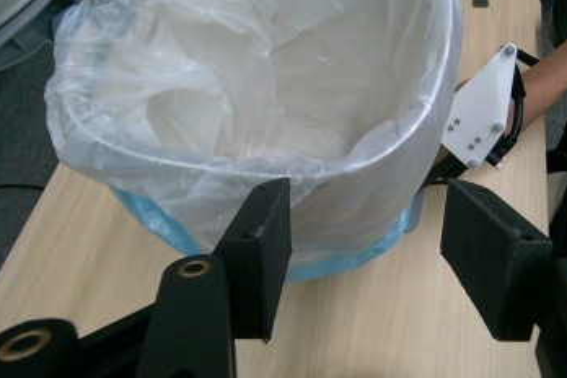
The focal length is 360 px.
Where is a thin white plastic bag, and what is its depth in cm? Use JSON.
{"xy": [228, 88], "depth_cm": 31.8}
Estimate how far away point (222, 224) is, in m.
0.166
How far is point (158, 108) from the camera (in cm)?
23.0
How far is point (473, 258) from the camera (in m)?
0.089
